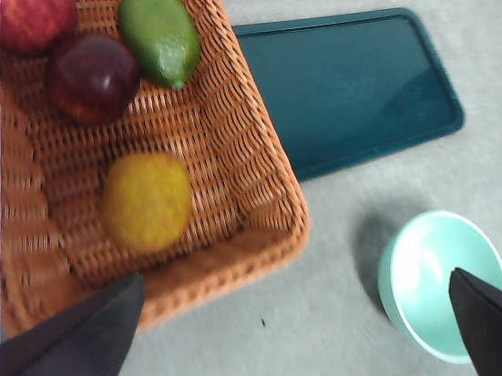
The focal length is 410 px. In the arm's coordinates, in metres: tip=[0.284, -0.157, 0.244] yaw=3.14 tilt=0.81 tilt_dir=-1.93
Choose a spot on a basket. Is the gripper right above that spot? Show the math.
Basket: at (247, 159)
Spot straight below the gripper: (201, 325)
Error right in the image ≈ 0.020 m
Error up in the image ≈ 0.123 m
Image right, in the arm's axes = (cos(yaw), sin(yaw)) = (cos(3.14), sin(3.14)) = (-1.000, 0.002)
Image up, in the arm's axes = (-sin(yaw), cos(yaw)) = (-0.002, -1.000)
Move = error right · image right + error up · image up = 0.020 · (-1.000, 0.002) + 0.123 · (-0.002, -1.000) = (-0.020, -0.123) m
New position = tip + move = (0.284, -0.157) + (-0.020, -0.123) = (0.264, -0.280) m
Length of the move = √((-0.020)² + (-0.123)²) = 0.125 m
Lined up (within 0.02 m)? 0.125 ≥ 0.02, so no
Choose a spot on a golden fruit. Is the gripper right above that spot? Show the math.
Golden fruit: at (147, 201)
Spot straight below the gripper: (201, 325)
Error right in the image ≈ -0.050 m
Error up in the image ≈ 0.074 m
Image right, in the arm's axes = (cos(yaw), sin(yaw)) = (cos(3.14), sin(3.14)) = (-1.000, 0.002)
Image up, in the arm's axes = (-sin(yaw), cos(yaw)) = (-0.002, -1.000)
Move = error right · image right + error up · image up = -0.050 · (-1.000, 0.002) + 0.074 · (-0.002, -1.000) = (0.050, -0.074) m
New position = tip + move = (0.284, -0.157) + (0.050, -0.074) = (0.334, -0.231) m
Length of the move = √(0.050² + (-0.074)²) = 0.089 m
Lined up (within 0.02 m)? 0.089 ≥ 0.02, so no
